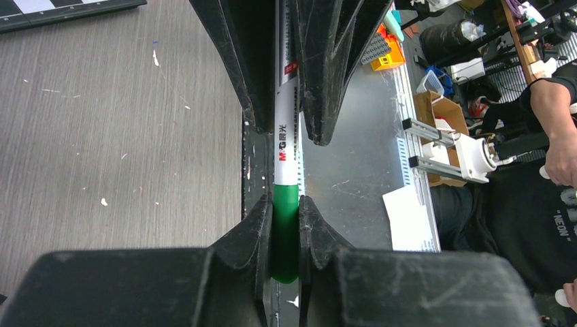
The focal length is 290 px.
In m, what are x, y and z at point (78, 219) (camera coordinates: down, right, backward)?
(0.064, -0.249, -0.346)

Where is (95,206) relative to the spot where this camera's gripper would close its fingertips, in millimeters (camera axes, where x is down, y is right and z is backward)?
(33, -235, -210)

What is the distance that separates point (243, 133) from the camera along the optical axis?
0.52 metres

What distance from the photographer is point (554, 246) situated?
0.83 m

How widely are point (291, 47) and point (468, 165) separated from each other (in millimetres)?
990

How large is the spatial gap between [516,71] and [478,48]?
696 mm

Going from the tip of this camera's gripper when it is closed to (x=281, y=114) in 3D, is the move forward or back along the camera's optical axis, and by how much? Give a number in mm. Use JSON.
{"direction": "back", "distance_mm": 29}

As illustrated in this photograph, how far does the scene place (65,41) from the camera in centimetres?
38.7

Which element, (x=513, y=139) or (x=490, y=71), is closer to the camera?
(x=513, y=139)

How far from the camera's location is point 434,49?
9.517 feet

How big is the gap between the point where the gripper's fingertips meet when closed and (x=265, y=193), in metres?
0.36

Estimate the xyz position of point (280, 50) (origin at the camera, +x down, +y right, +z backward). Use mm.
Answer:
(-46, -3, -116)

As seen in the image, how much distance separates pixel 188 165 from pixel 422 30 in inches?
134.08

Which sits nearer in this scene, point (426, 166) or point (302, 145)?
point (302, 145)

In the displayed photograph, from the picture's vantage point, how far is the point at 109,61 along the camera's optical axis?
41.4cm

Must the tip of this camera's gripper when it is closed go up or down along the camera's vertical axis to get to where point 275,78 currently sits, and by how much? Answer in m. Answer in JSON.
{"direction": "up", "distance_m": 0.053}

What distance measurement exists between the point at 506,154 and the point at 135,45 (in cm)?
102.4

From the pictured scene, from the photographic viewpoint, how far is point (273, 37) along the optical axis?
0.12 metres

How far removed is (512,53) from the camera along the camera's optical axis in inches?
113.65

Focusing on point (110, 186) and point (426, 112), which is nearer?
point (110, 186)

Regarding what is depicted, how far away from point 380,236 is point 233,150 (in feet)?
1.26

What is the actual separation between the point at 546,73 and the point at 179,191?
2.84 meters

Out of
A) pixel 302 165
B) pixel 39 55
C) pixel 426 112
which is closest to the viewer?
pixel 39 55

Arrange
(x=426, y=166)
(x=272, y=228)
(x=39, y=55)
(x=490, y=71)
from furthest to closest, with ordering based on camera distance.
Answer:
1. (x=490, y=71)
2. (x=426, y=166)
3. (x=39, y=55)
4. (x=272, y=228)

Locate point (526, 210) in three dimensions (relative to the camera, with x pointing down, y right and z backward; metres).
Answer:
(0.139, 0.731, -0.890)

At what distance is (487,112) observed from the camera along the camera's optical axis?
287.3 centimetres

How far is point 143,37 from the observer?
1.488 feet
